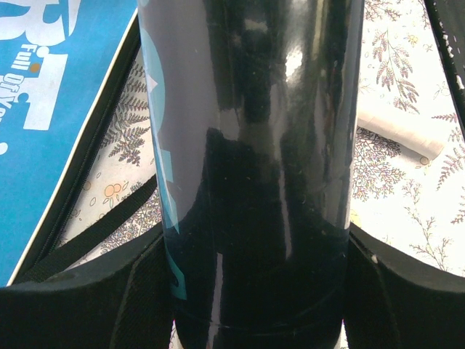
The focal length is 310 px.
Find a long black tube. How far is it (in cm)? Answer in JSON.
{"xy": [253, 59], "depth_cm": 7.1}
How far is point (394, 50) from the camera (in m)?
0.306
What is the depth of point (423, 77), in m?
0.295
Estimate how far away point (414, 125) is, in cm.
25.6
